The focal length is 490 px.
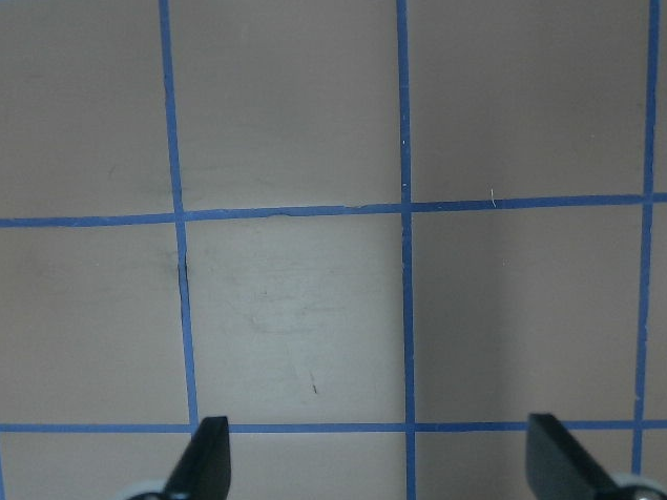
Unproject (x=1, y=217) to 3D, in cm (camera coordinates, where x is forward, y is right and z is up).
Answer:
(53.6, -36.5, 3.5)

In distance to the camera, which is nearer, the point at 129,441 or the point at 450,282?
the point at 450,282

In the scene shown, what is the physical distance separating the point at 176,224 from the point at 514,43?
390mm

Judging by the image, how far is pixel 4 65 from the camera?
516 millimetres

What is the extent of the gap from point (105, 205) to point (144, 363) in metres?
0.179

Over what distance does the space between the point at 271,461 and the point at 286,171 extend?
322mm

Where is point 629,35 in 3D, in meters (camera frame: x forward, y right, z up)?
(0.467, 0.288, 0.209)

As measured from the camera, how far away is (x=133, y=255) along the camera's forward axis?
0.530 meters

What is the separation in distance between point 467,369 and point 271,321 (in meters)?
0.216

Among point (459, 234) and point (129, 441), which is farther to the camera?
point (129, 441)

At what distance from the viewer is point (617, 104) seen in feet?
1.558

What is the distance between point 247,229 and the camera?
51.7 cm

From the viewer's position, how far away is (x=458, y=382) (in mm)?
520

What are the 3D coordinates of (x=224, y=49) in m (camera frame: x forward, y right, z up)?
(0.497, -0.111, 0.204)

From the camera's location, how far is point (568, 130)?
48.1 centimetres

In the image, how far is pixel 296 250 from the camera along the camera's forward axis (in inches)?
20.31

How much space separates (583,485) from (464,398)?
43.2cm

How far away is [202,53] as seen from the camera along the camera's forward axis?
499mm

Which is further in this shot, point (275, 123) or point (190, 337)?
point (190, 337)

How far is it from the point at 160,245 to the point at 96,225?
0.074 metres

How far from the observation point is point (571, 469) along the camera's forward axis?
0.382 feet
